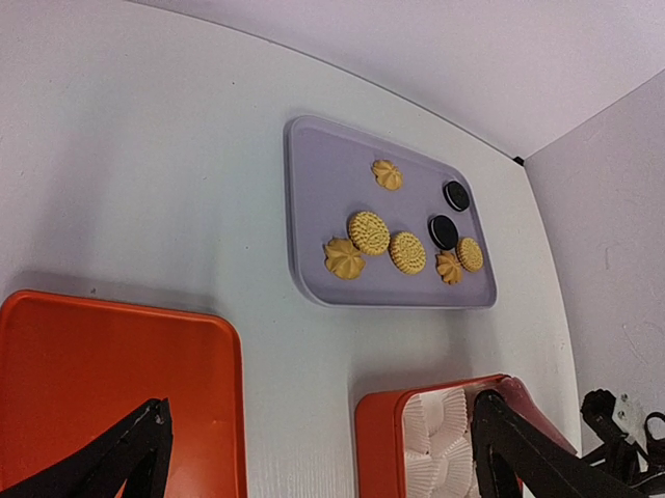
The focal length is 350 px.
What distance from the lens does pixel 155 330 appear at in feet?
0.766

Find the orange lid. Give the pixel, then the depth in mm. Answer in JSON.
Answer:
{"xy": [104, 374], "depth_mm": 203}

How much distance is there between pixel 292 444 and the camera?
25.3 centimetres

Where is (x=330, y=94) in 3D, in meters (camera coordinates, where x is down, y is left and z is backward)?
(-0.197, -0.011, -0.443)

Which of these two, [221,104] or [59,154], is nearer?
[59,154]

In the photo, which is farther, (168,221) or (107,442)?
(168,221)

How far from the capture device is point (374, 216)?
0.375 m

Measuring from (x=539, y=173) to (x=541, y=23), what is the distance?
39.7 centimetres

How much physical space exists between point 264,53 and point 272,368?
14.75 inches

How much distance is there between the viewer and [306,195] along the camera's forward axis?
353 millimetres

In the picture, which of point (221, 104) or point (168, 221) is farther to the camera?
point (221, 104)

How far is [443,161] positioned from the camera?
523 millimetres

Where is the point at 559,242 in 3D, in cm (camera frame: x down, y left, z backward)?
(-0.2, -51.8, -65.6)

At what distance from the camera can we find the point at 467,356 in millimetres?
391

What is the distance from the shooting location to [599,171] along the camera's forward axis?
590 millimetres

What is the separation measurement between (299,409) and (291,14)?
1.575ft

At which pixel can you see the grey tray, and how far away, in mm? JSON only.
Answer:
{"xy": [312, 197], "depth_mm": 357}

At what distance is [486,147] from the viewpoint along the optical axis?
642 mm

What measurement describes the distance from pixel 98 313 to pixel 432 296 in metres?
0.338
